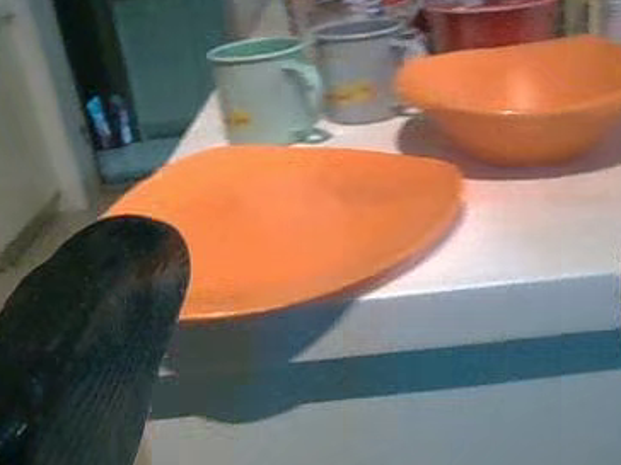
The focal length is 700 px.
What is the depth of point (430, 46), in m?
0.71
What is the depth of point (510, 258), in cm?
36.7
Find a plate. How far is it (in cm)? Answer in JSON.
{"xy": [284, 227], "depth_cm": 42.9}
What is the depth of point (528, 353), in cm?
37.7
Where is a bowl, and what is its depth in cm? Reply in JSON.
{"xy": [522, 19], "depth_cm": 60.9}
